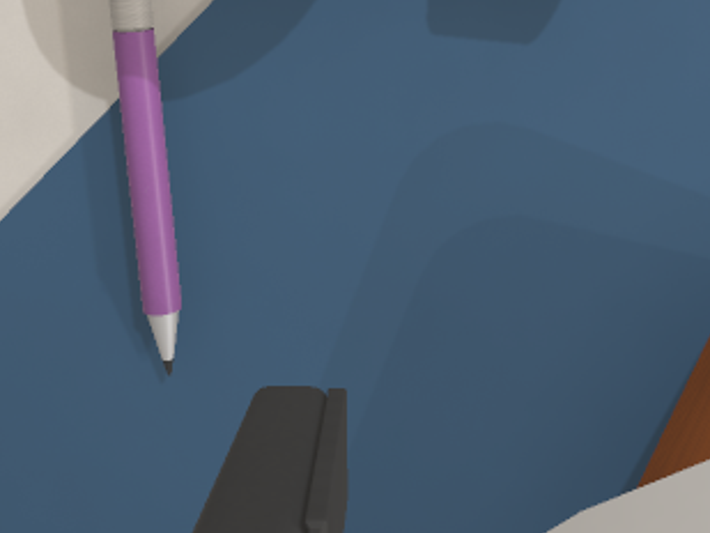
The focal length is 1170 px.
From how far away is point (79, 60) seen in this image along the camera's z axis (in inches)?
11.59

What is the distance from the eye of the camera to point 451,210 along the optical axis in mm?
300

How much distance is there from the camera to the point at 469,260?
11.98 inches

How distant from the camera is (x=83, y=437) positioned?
328mm

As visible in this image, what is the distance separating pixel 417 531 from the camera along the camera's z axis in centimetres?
33.2

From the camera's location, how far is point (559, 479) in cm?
32.4

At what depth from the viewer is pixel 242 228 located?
12.01 inches
